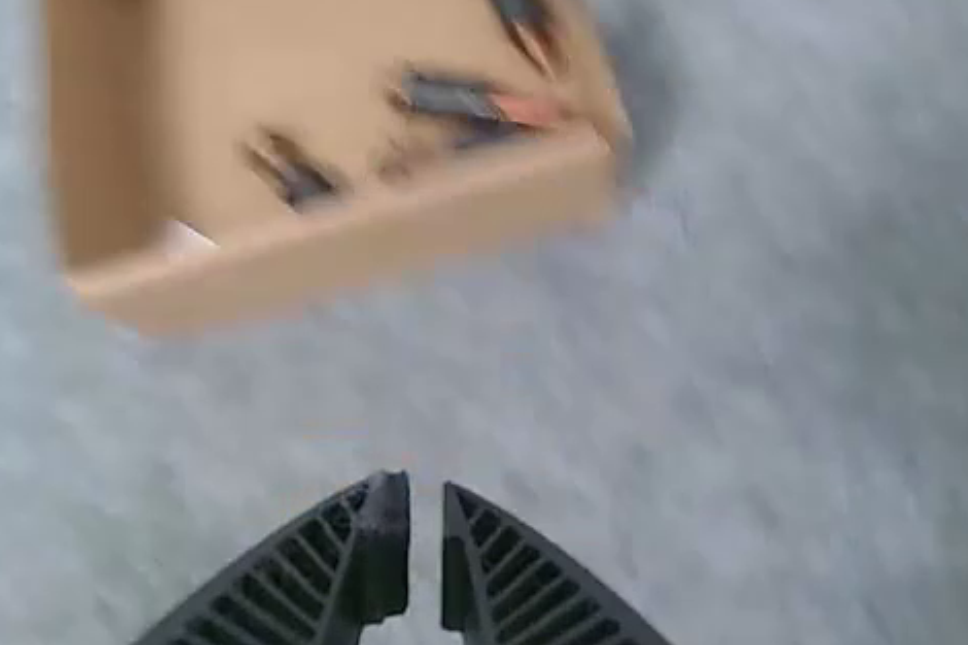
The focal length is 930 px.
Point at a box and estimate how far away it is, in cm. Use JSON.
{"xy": [347, 238], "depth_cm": 31.4}
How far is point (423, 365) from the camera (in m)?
0.353
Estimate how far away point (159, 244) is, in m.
0.383
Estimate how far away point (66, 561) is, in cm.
35.8
